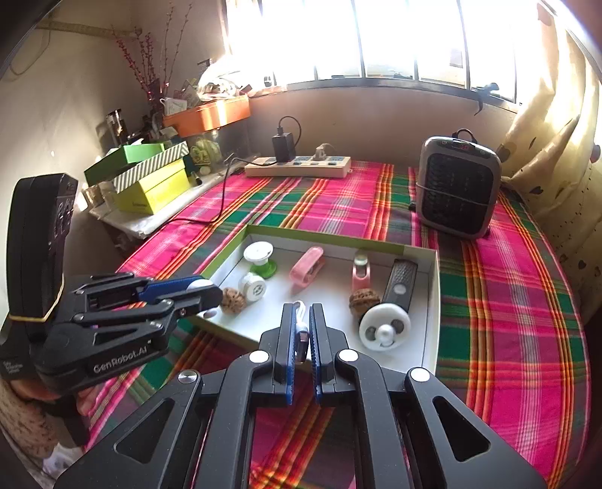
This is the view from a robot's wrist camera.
Could you estimate how far the white round gadget located at x=385, y=326 is from the camera?
=> 6.8 in
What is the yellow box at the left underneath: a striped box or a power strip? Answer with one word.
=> Box
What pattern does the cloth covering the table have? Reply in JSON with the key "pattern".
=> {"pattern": "plaid"}
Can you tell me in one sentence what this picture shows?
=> A black gripper reaches toward a shallow tray of small objects on a cloth-covered table near a bright window, with another gripper device held at the left.
In three-dimensional space, how far apart are pixel x=465, y=284 and the white round gadget located at x=385, y=326?
=> 5.2 in
What's the camera's distance to pixel x=454, y=219?
=> 10.2 in
